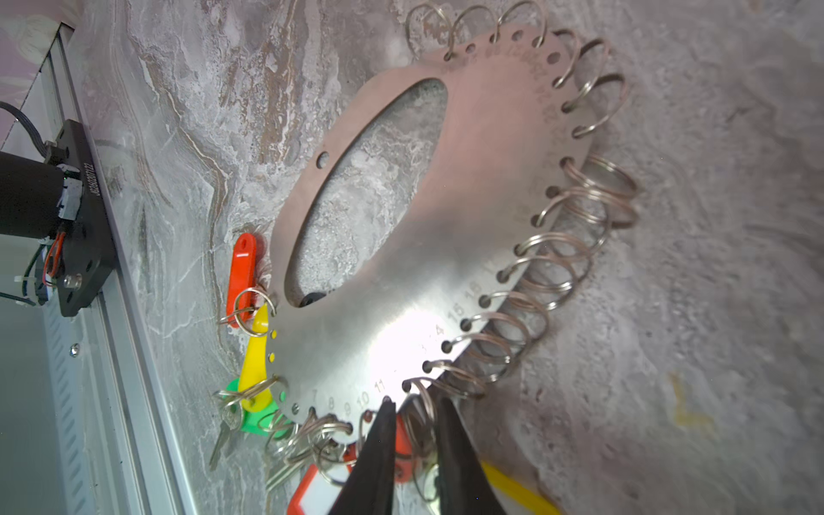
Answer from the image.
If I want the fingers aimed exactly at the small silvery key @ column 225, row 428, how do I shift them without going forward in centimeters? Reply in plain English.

The horizontal and vertical correction to target the small silvery key @ column 225, row 428 is 9.9cm left and 6.2cm down.

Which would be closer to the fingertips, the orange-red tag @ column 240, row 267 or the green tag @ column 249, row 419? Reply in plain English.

Among the orange-red tag @ column 240, row 267 and the green tag @ column 249, row 419, the end effector's fingertips are closer to the green tag.

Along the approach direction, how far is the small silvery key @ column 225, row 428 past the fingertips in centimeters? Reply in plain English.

Looking down the gripper's axis, the fingertips are behind the small silvery key @ column 225, row 428 by 3.7cm.

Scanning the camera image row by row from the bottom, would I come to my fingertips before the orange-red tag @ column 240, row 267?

Yes.

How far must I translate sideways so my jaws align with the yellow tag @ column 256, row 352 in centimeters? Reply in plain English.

Seen from the wrist camera, the yellow tag @ column 256, row 352 is offset from the fingertips by 7.6cm left.

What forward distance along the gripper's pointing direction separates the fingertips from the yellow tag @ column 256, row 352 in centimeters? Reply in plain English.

Measured along the approach axis, the fingertips are short of the yellow tag @ column 256, row 352 by 4.5cm.

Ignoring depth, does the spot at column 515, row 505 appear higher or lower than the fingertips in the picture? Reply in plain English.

In the picture, the spot at column 515, row 505 appears lower than the fingertips.

